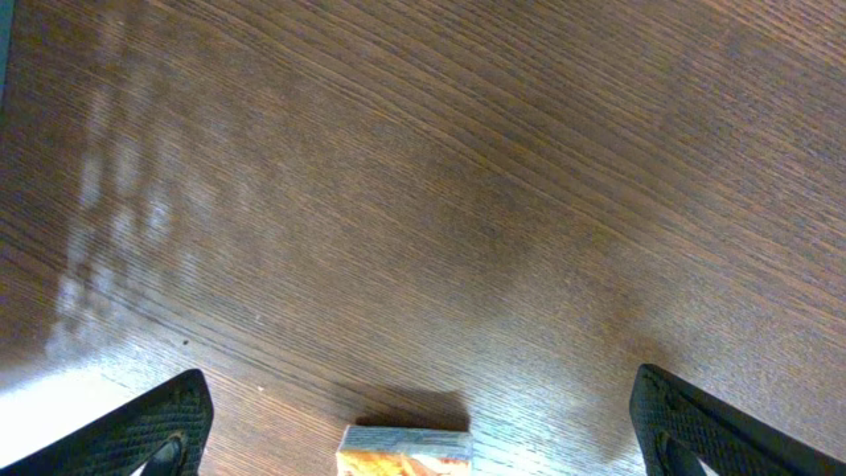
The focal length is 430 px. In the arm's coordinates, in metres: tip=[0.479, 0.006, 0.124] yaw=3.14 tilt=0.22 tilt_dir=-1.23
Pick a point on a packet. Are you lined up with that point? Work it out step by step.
Packet: at (402, 454)
Where the gripper would land: (441, 242)
Offset right in the picture ≈ -0.018 m
Offset up in the picture ≈ -0.113 m
Picture right, in the arm's axes = (cos(yaw), sin(yaw)) = (cos(3.14), sin(3.14)) = (-1.000, 0.002)
Picture up, in the arm's axes = (-sin(yaw), cos(yaw)) = (-0.002, -1.000)
Move = offset right × picture right + offset up × picture up = -0.018 × (-1.000, 0.002) + (-0.113) × (-0.002, -1.000) = (0.018, 0.113) m
Goal = tip + move = (0.479, 0.006) + (0.018, 0.113) = (0.497, 0.119) m
Length of the move = √(0.018² + 0.113²) = 0.114 m
Lined up (within 0.02 m)? 0.114 ≥ 0.02, so no
